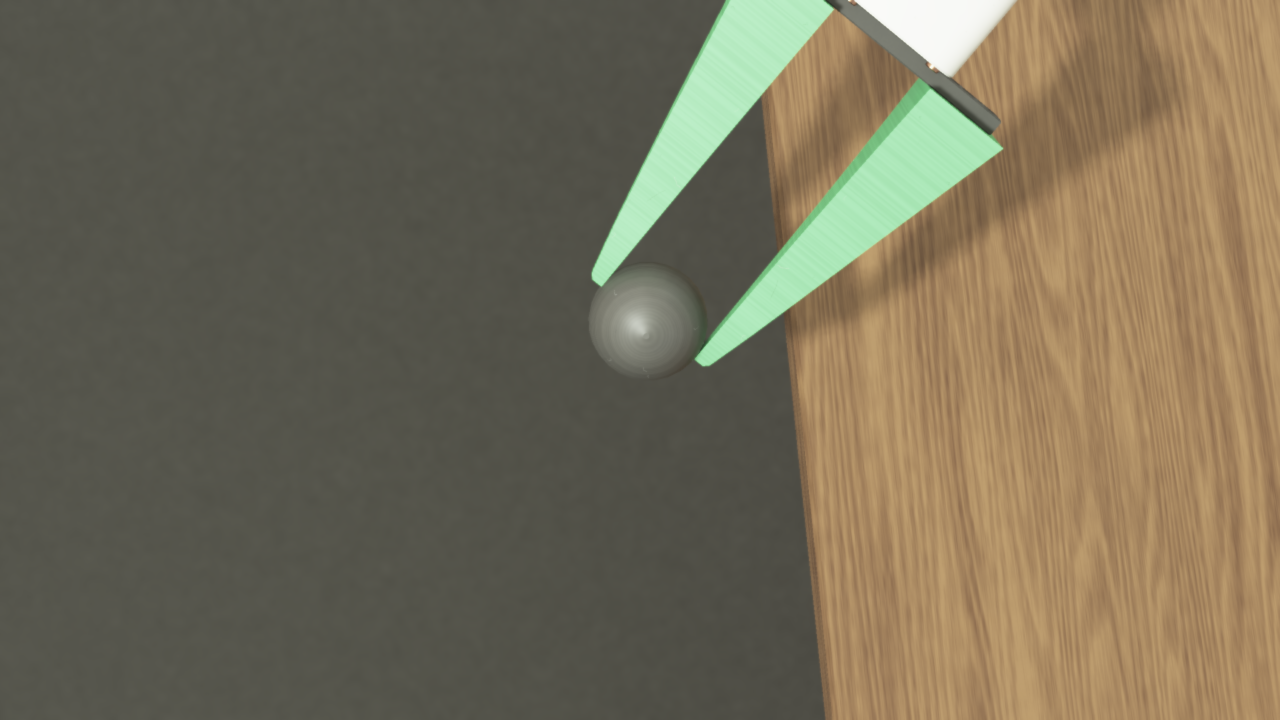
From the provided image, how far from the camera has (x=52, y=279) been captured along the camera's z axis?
4.856ft

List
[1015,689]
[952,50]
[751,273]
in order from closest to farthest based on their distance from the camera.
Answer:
[952,50], [1015,689], [751,273]

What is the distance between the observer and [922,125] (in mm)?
664

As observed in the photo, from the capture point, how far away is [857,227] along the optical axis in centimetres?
67.9

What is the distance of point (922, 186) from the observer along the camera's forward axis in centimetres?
67.2

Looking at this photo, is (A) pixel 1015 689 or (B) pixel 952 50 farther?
(A) pixel 1015 689

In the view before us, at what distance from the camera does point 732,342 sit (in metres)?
0.696

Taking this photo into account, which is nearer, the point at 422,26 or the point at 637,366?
the point at 637,366

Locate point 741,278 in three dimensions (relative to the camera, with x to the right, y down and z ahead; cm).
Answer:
(7.2, -5.8, 148.8)

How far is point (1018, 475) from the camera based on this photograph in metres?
0.831

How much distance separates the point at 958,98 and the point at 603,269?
5.04 inches

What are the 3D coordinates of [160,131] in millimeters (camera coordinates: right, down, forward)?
(-345, -164, 1504)

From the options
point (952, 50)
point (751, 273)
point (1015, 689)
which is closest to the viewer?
point (952, 50)

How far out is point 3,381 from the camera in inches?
57.66

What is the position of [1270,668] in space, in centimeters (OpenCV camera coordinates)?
(24.7, 12.1, 81.7)

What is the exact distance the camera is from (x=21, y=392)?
4.801 ft

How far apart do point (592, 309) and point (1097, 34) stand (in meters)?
0.297

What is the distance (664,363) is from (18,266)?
91.6 centimetres

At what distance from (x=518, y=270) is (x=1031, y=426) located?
0.701 m

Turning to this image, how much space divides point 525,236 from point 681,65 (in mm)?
171

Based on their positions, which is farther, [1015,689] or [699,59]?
[1015,689]

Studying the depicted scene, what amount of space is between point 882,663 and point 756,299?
0.194 metres

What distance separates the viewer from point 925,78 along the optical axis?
0.666m
